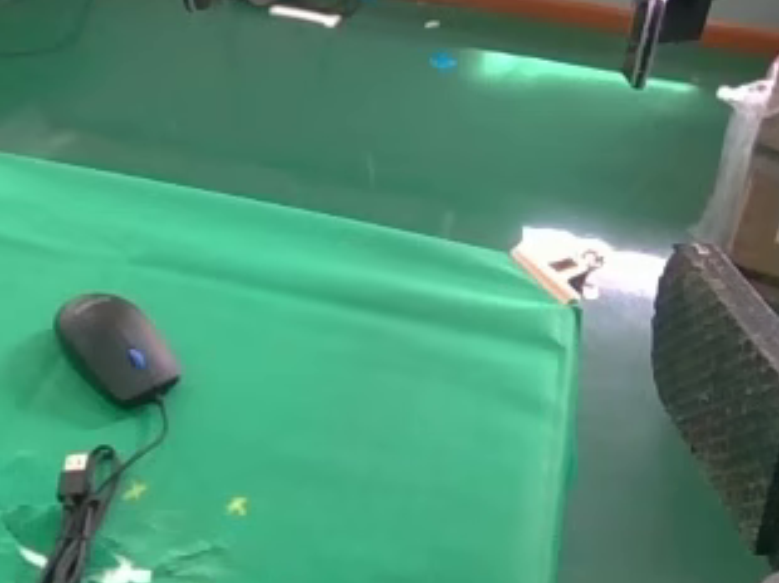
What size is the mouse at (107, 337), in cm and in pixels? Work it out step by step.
Actual size ≈ 9.2 cm
Edges: (69, 299), (163, 393)
Size in the image = sqrt((163 - 69)^2 + (393 - 299)^2) = 133 px
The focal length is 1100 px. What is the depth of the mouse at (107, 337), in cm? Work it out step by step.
Depth = focal length * actual size / size in the image = 1100 * 9.2 / 133 = 76.1 cm
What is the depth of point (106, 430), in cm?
71.2
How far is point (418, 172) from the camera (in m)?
2.487
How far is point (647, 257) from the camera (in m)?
2.236
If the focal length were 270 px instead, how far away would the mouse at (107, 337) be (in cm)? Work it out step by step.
Depth = focal length * actual size / size in the image = 270 * 9.2 / 133 = 18.7 cm
